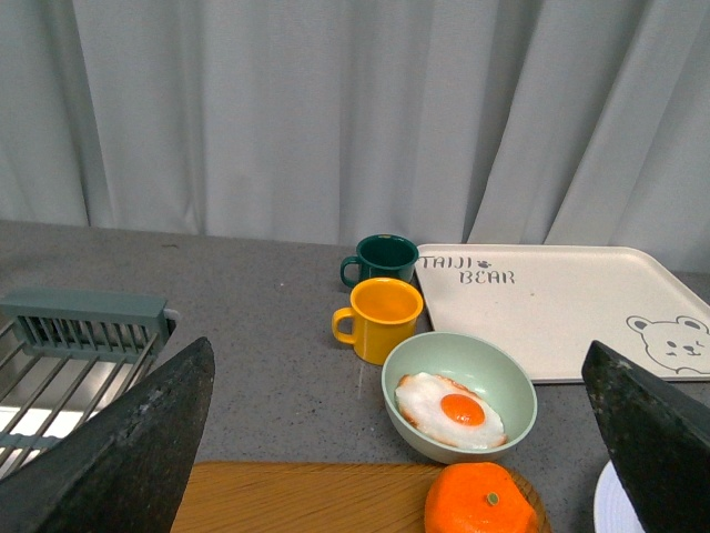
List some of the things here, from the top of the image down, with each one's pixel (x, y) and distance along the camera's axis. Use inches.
- dark green mug: [377, 255], 22.4 in
- white bear tray: [543, 305], 22.9 in
- yellow mug: [384, 312], 19.6 in
- gray dish rack: [66, 354], 20.9 in
- light green bowl: [476, 363], 17.0 in
- fried egg: [443, 409], 15.5 in
- wooden cutting board: [219, 496], 13.1 in
- orange persimmon: [477, 496], 11.4 in

